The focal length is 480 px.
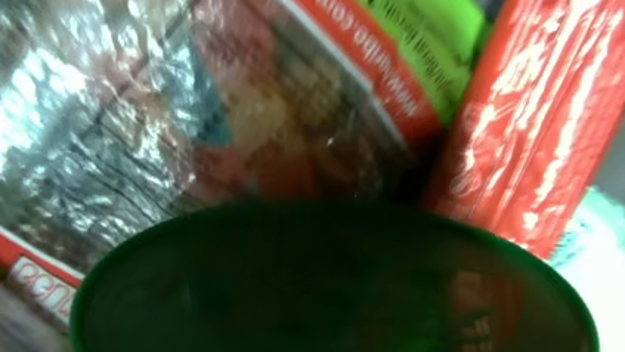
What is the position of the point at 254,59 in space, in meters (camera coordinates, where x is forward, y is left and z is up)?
(0.092, 0.011, 0.022)

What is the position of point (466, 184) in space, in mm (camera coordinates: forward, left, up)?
(100, -32, -2)

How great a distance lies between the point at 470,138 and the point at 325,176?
3.1cm

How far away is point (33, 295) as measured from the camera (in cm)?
9.5

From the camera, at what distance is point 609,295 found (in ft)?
0.361

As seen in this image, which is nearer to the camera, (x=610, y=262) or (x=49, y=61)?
(x=49, y=61)

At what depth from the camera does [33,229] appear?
9.2 cm

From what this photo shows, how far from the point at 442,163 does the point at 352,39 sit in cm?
3.2

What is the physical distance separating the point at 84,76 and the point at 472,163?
0.249 ft

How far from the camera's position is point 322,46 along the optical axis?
0.093m

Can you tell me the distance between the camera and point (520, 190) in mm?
98

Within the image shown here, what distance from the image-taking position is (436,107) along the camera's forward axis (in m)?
0.103

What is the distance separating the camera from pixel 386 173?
106 mm

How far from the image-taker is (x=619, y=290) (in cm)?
11.0

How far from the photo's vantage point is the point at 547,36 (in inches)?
3.66

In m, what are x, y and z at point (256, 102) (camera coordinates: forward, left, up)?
(0.095, 0.011, 0.014)

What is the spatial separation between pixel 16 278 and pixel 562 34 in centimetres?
11.6

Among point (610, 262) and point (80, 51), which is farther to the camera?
point (610, 262)

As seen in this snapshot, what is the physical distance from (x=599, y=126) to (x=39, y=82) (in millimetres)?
107
